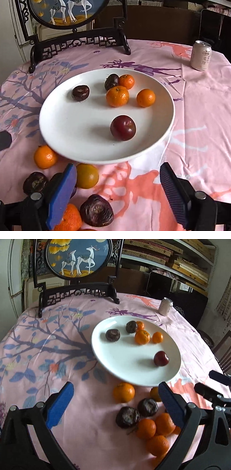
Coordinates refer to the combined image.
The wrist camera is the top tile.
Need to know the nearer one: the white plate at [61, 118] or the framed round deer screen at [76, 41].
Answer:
That's the white plate.
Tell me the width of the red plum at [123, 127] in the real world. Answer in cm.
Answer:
4.0 centimeters
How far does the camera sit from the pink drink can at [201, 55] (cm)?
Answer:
I'd say 38.5 centimeters.
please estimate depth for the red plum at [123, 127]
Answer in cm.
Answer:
The depth is 23.0 centimeters.
